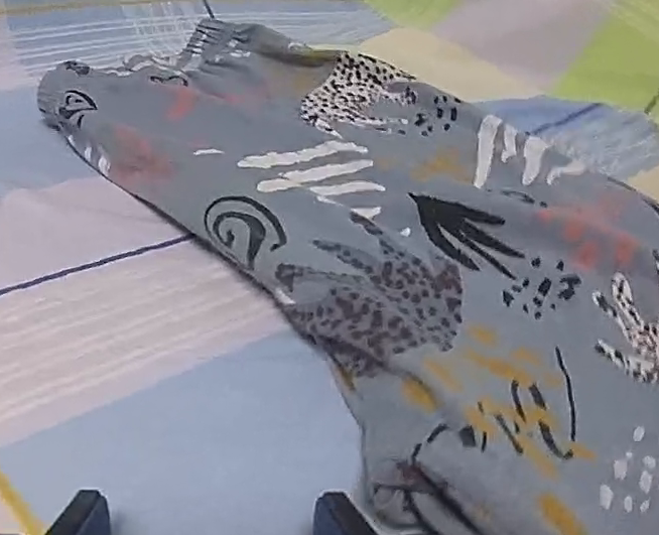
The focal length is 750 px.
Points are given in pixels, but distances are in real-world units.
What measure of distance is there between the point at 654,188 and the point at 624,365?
217 mm

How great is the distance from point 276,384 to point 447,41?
1.612 ft

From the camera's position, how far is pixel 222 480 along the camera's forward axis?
0.646ft

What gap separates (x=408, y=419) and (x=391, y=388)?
13mm

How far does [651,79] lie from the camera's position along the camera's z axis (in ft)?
1.81

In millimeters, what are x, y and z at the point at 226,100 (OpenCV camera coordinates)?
(-53, -90, 389)

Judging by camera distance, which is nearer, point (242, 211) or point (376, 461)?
point (376, 461)

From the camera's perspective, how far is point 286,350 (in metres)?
0.25

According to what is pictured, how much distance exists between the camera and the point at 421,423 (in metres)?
0.23

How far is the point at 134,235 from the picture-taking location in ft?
0.98

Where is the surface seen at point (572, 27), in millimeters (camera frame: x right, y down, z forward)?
(211, -204, 590)

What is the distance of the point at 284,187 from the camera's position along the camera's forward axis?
30.5cm

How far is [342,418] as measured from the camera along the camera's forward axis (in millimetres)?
228

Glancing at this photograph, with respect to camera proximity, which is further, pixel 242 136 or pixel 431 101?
pixel 431 101

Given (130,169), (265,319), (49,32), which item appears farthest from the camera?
(49,32)

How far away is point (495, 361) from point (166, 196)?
149mm

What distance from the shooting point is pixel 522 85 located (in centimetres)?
58.7

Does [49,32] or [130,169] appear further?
[49,32]

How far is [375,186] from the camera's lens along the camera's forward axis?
12.65 inches

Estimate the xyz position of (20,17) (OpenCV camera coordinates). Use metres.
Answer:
(-0.209, -0.179, 0.468)

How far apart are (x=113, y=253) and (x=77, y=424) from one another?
9.6 cm

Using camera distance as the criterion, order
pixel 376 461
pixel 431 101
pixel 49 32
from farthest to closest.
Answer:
pixel 49 32
pixel 431 101
pixel 376 461

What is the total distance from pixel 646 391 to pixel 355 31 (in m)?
0.46
